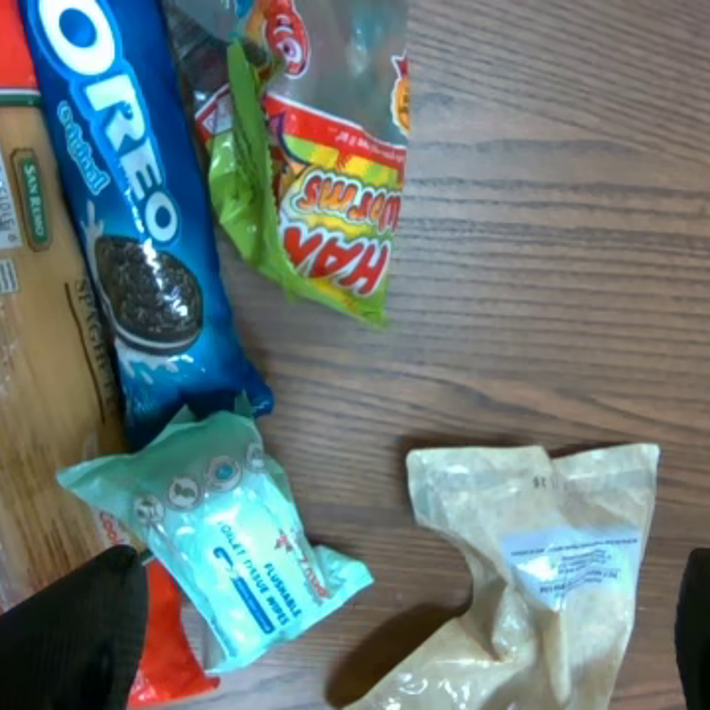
1. How far ahead along the tool axis is the teal wipes pack seen at x=198, y=492 from the TCP, in centimetres?
about 12.1 cm
2. What distance along the pointing axis separates the jaws from the Oreo pack seen at x=133, y=174, in centimetres?
about 15.6 cm
3. can u tell if the teal wipes pack seen at x=198, y=492 is left or right of gripper
left
4. Using the camera on my hand, how far up or down is the Oreo pack seen at x=133, y=174 from where I point, in centimetres?
up by 3.1 cm
5. Operator question: is the Oreo pack seen at x=133, y=174 to the gripper's left in this view? Answer yes or no.
yes
